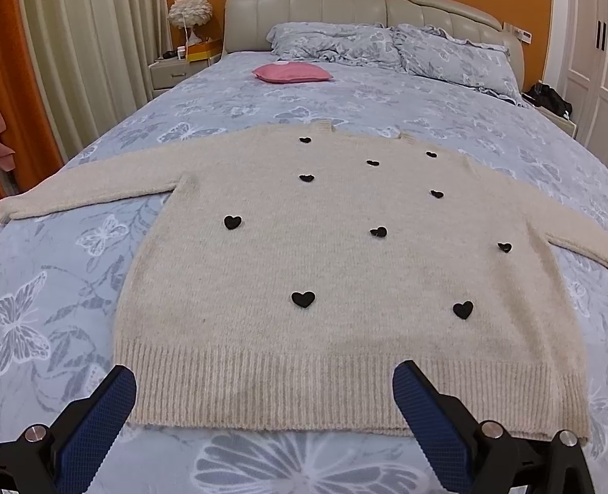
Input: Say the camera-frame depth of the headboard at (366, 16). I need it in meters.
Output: 1.422 meters
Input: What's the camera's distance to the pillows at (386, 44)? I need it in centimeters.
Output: 125.9 centimeters
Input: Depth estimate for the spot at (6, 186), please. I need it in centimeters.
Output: 78.7 centimeters
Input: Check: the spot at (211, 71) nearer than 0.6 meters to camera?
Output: Nope
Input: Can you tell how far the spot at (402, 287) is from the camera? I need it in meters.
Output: 0.288 meters
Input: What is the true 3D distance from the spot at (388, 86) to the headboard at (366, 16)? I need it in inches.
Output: 34.6 inches
